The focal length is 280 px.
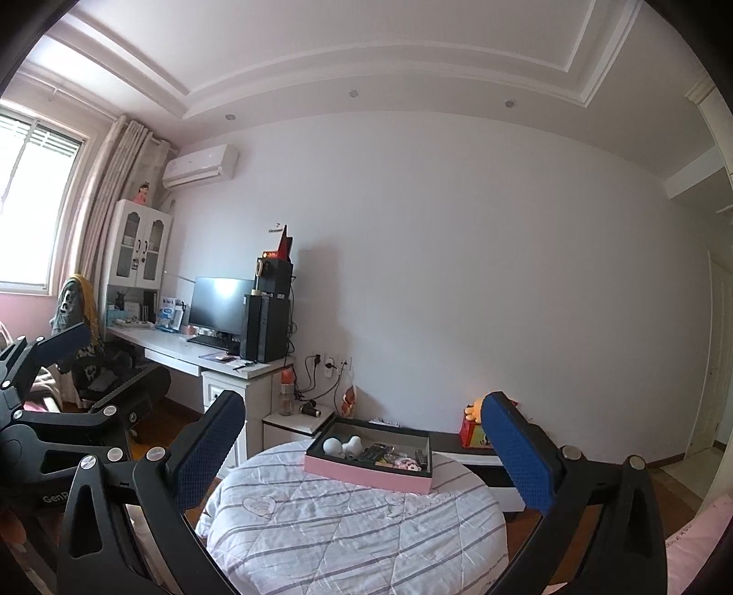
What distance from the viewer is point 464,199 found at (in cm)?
158.3

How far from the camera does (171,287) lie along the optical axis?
201.2cm

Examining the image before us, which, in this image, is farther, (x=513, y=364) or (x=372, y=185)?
(x=372, y=185)

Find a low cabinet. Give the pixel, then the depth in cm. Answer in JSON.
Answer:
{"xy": [463, 446], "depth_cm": 134.6}

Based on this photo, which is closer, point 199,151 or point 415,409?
point 415,409

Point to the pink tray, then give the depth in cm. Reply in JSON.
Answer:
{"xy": [367, 474], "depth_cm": 52.2}

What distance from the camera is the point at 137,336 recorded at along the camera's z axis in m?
1.498

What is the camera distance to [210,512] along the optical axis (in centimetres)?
38.9

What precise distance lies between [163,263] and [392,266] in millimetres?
1991

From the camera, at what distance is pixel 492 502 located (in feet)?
1.460

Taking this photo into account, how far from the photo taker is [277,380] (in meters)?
1.503

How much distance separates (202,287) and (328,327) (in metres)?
0.941

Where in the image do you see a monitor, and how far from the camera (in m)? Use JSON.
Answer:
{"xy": [220, 307], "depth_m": 1.696}

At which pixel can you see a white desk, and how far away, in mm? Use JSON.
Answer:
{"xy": [202, 357], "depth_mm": 1345}

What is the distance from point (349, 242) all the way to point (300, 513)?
5.028 ft

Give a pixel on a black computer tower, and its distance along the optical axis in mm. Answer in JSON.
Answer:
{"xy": [266, 327], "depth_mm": 1436}

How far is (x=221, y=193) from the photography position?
194.7 centimetres

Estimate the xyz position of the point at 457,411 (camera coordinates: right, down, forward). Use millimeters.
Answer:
(574, 584, 1541)

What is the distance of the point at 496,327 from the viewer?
151.8cm

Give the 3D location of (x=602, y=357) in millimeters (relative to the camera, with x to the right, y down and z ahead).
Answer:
(1603, 291, 1349)

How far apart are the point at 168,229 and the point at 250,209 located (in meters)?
0.932
